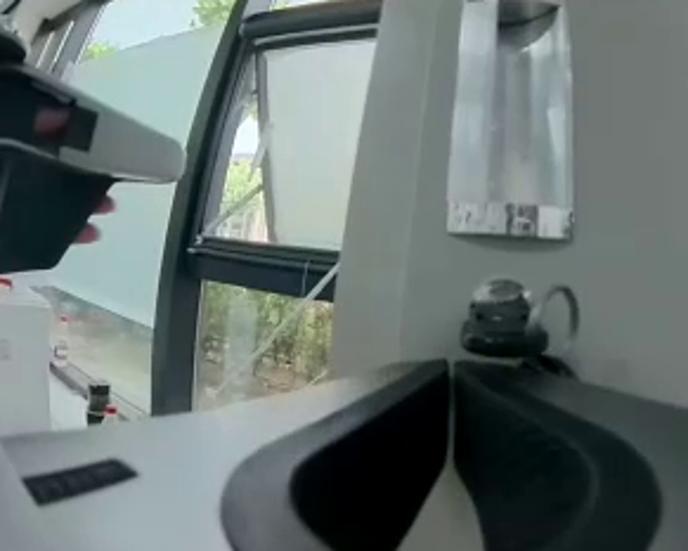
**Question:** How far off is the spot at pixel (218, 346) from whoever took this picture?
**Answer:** 134.1 cm.

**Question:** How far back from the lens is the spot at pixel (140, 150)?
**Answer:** 17.7 cm.

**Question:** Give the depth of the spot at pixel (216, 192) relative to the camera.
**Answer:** 121.6 cm.

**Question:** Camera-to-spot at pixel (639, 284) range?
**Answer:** 10.2 cm.

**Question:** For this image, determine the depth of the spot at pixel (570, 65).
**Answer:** 10.1 cm.

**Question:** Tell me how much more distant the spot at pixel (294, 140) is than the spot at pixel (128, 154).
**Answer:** 106.6 cm.

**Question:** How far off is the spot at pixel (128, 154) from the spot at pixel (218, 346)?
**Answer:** 125.7 cm.

